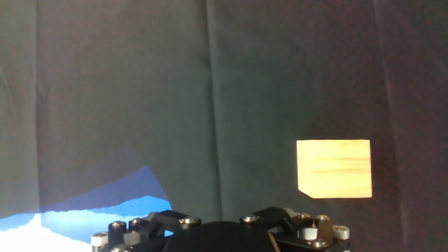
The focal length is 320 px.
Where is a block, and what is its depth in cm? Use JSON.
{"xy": [333, 160], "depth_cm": 32.4}
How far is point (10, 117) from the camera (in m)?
0.38
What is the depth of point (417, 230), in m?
0.38
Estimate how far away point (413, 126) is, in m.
0.39
